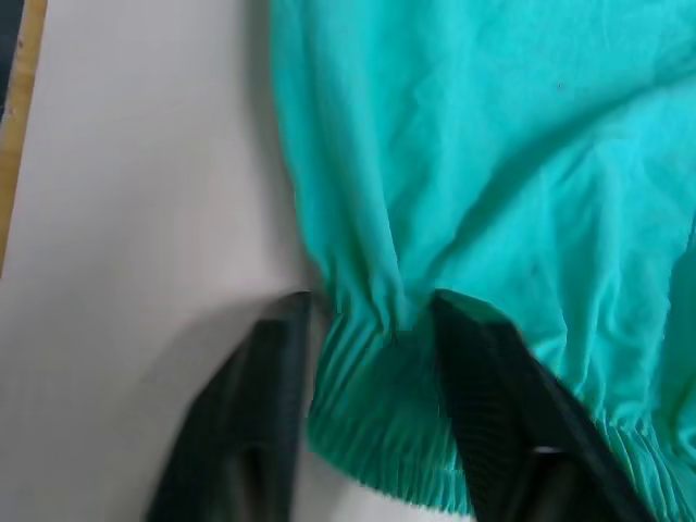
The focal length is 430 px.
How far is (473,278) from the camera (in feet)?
0.34

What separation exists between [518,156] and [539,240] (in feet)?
0.08

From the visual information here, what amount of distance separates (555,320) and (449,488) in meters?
0.05

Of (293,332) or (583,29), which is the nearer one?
(293,332)

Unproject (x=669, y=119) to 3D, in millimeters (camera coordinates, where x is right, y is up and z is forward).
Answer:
(96, 41, 126)

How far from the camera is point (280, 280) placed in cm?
9.9

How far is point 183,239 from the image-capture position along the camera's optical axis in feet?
0.31

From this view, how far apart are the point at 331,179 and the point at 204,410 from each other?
0.05m

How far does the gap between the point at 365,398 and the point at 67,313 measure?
6.4 centimetres

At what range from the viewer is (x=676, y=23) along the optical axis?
5.07 inches

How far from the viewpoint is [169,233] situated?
0.311ft

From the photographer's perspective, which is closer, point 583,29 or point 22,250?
point 22,250

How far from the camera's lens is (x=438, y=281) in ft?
0.33

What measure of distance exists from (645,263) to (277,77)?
112 mm

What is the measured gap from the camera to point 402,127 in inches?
3.92

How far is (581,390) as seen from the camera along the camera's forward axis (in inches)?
4.28

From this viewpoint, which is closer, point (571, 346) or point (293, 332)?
point (293, 332)

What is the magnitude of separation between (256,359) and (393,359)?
0.109 ft

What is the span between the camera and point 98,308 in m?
0.09

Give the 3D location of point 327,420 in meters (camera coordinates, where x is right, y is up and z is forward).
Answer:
(-0.004, -0.034, 0.090)

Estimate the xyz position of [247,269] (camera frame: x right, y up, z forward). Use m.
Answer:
(-0.023, -0.003, 0.098)
